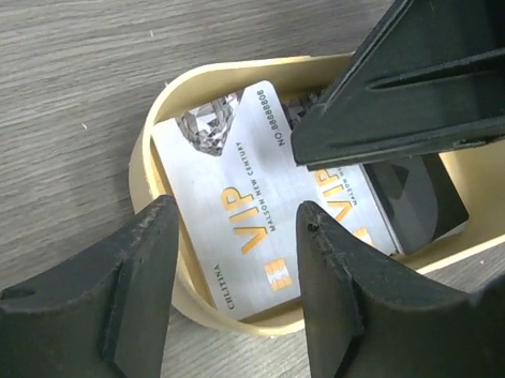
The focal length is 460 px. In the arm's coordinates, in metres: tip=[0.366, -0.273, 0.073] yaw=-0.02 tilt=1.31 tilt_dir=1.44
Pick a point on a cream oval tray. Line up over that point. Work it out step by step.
Cream oval tray: at (488, 171)
Where the gripper would land: (201, 234)
Error right in the picture: about 0.149 m
Error up in the picture: about 0.043 m
Picture right, in the arm's axes = (cos(yaw), sin(yaw)) = (cos(-0.02), sin(-0.02)) = (1.000, -0.020)
Picture up, in the arm's axes = (-sin(yaw), cos(yaw)) = (0.020, 1.000)
Move = error right * picture right + error up * picture up = 0.149 * (1.000, -0.020) + 0.043 * (0.020, 1.000) = (0.150, 0.040) m
New position = tip + move = (0.366, -0.273) + (0.150, 0.040) = (0.516, -0.233) m
Length of the move = sqrt(0.150^2 + 0.040^2) = 0.155 m
Lined up already (within 0.02 m)? 0.155 >= 0.02, so no
